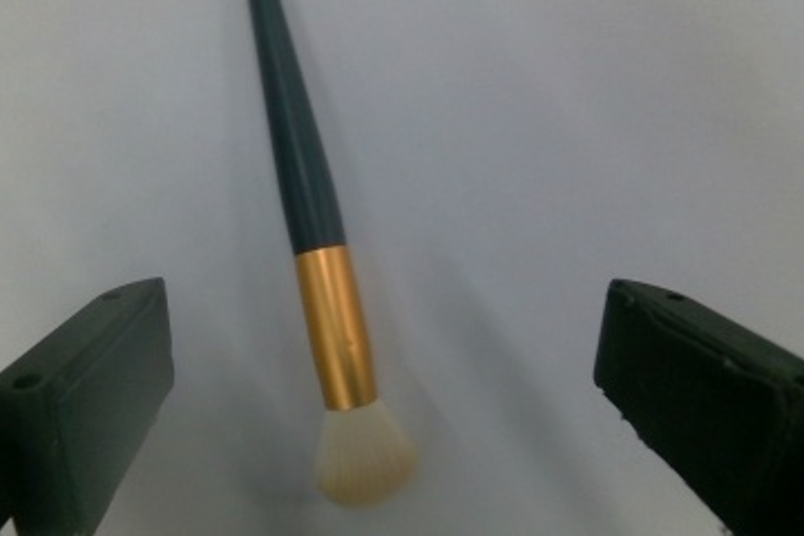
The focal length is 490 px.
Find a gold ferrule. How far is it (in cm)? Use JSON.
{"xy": [322, 264], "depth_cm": 14.0}
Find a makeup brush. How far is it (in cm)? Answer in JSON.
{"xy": [367, 458], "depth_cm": 15.7}
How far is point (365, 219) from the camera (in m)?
0.16
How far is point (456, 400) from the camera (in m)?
0.16
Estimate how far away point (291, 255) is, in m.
0.16
